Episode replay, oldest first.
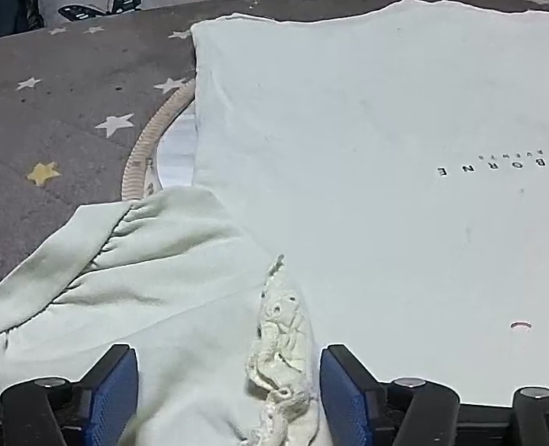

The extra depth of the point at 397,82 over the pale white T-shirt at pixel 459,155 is 7.3 cm.
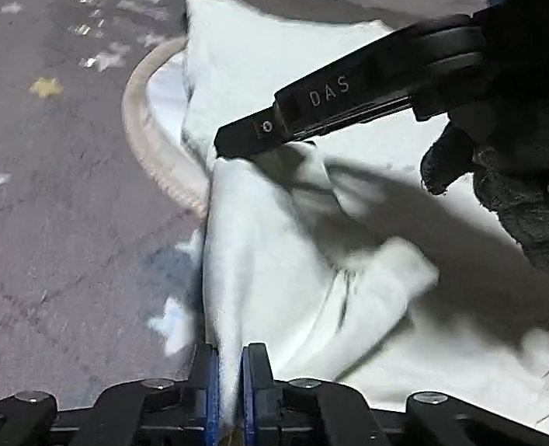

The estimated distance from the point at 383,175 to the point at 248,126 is 9.6 cm.
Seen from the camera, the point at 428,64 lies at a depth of 19.3 cm.
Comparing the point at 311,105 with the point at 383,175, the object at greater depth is the point at 383,175.
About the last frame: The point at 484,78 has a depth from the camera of 19.8 cm.
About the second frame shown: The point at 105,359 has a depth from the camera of 18.4 cm.
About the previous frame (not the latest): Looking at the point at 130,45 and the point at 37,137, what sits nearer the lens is the point at 37,137.
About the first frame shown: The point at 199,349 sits 16.9 cm from the camera.
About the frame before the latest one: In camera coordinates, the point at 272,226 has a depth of 24.2 cm.
